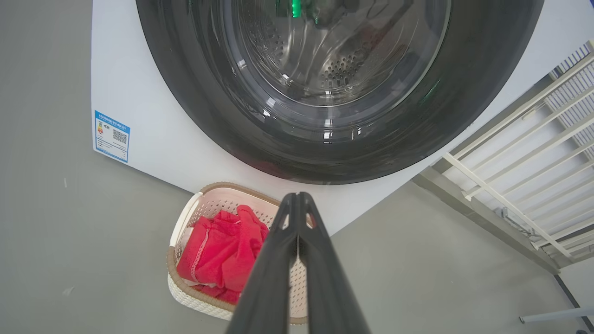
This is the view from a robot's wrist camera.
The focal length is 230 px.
So how far away from us is the point at 203,173 in this picture? No need to be exact. Write numbers in words.
Fifty-one centimetres.
So how far away from us is the point at 165,59 in this picture? No need to be exact. Write numbers in words.
Thirty-three centimetres.
So how far away from us is the point at 263,138 in this picture? No need to be exact. Write numbers in words.
Forty centimetres.
So how far away from us is the point at 246,260 in this picture? No need to be exact. Write numbers in words.
Thirty-five centimetres.
